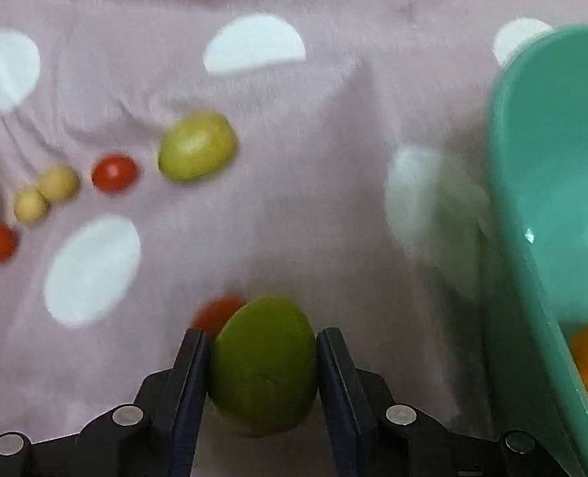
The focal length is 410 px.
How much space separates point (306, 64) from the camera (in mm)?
222

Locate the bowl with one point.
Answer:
(529, 205)

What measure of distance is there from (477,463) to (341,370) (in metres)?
0.040

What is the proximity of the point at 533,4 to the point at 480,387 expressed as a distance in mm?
285

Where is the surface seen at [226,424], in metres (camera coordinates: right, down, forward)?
(-0.018, 0.052, 0.103)

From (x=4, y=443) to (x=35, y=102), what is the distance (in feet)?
0.867

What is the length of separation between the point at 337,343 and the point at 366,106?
124 mm

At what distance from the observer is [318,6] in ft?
0.828

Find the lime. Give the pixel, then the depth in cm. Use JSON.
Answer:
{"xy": [264, 366], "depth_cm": 10.1}

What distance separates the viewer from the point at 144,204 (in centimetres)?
22.7

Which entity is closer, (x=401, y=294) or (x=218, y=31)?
(x=401, y=294)

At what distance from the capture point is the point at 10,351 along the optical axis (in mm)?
182

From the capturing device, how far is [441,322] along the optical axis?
0.114m

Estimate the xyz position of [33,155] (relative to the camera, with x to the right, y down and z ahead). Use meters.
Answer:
(-0.191, -0.062, 0.249)

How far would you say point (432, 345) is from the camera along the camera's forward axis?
0.111 meters

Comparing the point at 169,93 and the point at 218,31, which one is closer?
the point at 169,93

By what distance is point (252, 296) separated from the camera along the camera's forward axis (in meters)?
0.172

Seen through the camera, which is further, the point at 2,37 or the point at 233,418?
the point at 2,37

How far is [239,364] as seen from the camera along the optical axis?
10.2 cm
